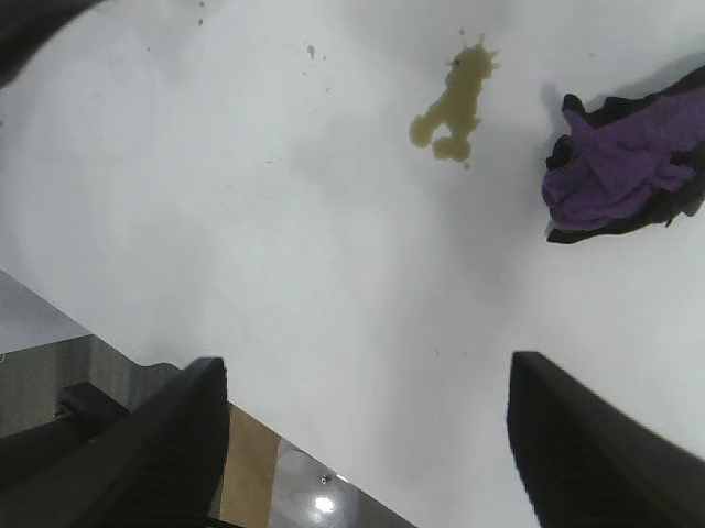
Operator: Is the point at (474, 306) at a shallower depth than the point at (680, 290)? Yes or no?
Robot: no
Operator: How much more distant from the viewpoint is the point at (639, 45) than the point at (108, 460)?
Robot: 20.4 centimeters
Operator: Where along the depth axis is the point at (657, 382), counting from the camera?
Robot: 29.4 centimeters
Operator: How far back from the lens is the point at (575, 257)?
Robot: 31.2 centimeters
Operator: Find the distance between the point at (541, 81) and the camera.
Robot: 31.3 centimeters
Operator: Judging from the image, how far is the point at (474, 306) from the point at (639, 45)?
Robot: 16.6 centimeters
